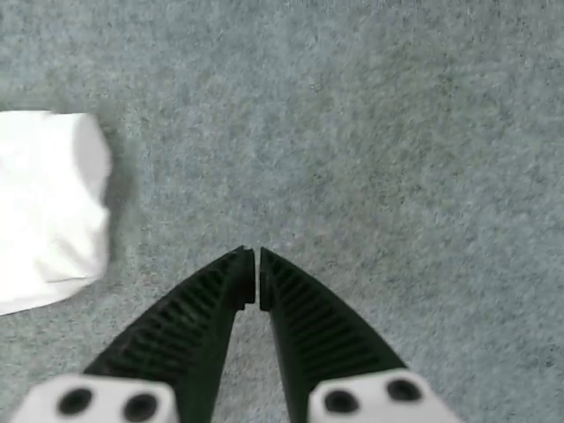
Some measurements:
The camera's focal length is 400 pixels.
Please tell me the depth of point (200, 239) as seen from the camera. In cm, please.
24.0

Report the depth value at point (161, 115). In cm, please.
22.1

What's the depth to point (175, 73), in cm?
21.7

What's the depth to point (319, 107), in cm?
22.8

Give the range difference of point (540, 343) relative to point (285, 77). In cm, please.
5.2

Depth reading at point (224, 62), in cm?
21.7

From point (200, 239), how far is point (161, 115), in cm?
7.4

